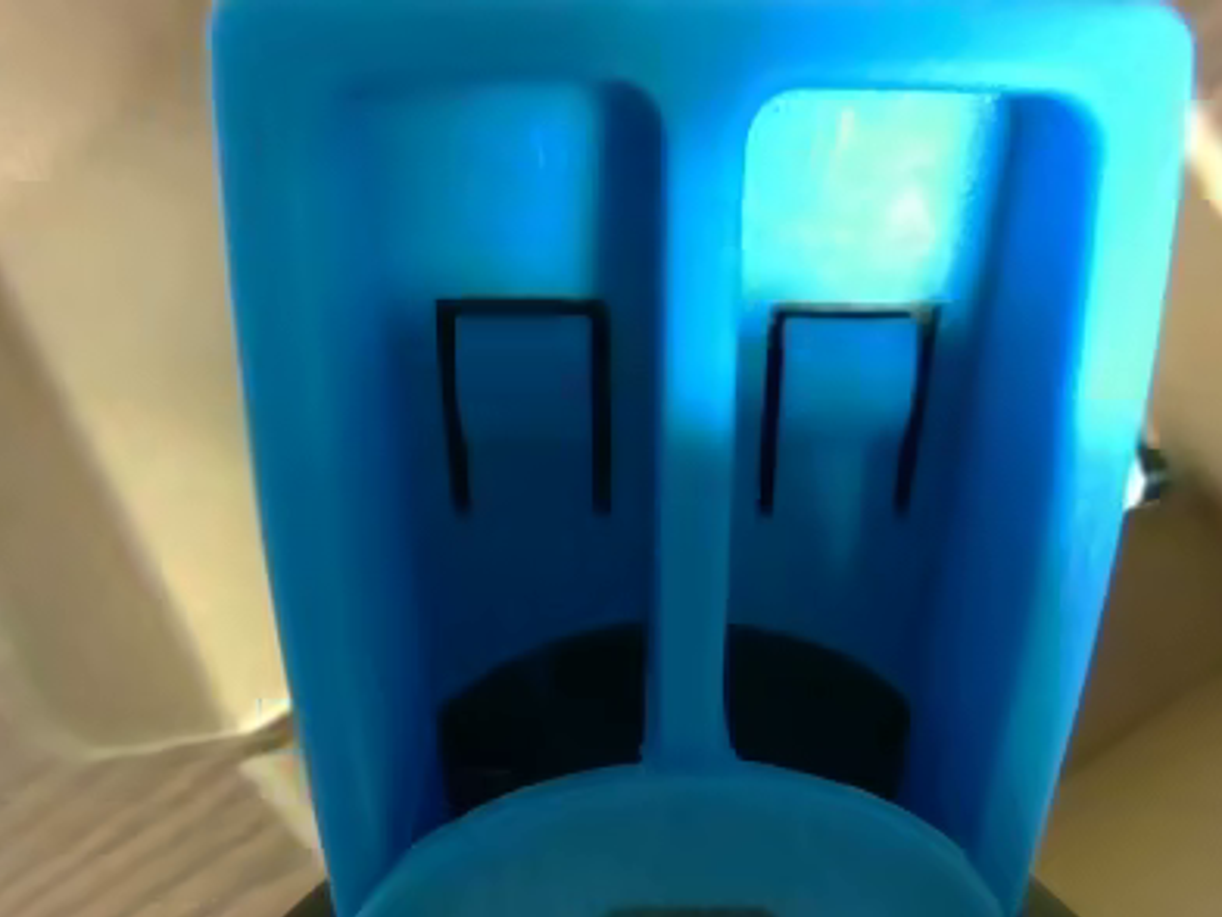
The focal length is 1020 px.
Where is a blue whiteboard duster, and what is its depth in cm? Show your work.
Pixel: (693, 562)
Endpoints: (269, 561), (1111, 561)
Apparent size = 1111 - 269 = 842 px
True size ~ 5.3 cm
Distance from the camera = focal length * true size / apparent size = 1020 * 5.3 / 842 = 6.4 cm
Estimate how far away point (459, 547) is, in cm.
7.1
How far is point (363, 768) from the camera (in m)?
0.068
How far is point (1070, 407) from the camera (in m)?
0.062
